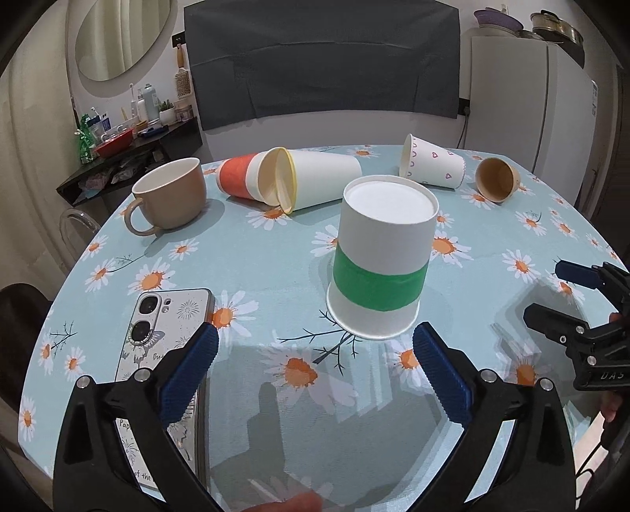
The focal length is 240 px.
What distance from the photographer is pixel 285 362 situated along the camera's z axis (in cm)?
14.8

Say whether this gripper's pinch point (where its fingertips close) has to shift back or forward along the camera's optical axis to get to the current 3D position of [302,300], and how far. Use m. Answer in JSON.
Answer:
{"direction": "forward", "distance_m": 0.056}

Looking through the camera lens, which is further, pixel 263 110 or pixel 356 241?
pixel 263 110

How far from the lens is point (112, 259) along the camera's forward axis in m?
0.239

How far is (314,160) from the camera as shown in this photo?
0.811ft

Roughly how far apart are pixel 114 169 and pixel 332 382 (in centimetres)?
98.7

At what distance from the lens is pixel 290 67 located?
71.2cm

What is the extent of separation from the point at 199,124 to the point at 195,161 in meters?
0.774

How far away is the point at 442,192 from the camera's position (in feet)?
1.026

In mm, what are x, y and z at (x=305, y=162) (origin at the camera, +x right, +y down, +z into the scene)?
(-9, -99, 241)

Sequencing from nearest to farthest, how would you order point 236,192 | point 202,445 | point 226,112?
point 202,445, point 236,192, point 226,112

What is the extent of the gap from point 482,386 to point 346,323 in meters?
0.111

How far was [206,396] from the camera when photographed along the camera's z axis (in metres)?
0.128

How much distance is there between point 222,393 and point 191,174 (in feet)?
0.769

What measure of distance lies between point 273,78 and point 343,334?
3.111 feet

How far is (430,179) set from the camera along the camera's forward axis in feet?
0.993

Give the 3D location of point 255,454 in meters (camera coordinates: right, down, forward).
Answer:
(-0.034, 0.113, 0.101)

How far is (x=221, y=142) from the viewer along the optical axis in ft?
2.927

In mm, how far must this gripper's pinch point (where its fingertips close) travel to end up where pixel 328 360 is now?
39

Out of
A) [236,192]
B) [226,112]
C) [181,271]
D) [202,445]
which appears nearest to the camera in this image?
[202,445]

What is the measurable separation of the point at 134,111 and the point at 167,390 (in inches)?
45.45

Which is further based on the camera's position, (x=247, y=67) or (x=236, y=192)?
(x=247, y=67)

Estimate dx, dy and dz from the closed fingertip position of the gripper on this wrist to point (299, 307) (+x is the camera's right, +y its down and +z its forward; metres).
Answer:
(-0.011, 0.004, 0.052)

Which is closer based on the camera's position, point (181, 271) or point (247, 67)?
point (181, 271)

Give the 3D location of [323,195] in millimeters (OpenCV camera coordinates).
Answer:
(10, -69, 265)

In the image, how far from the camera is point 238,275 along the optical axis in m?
0.210

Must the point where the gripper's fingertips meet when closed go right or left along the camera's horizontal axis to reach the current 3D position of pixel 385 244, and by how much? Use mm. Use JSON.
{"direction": "right", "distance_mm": 34}
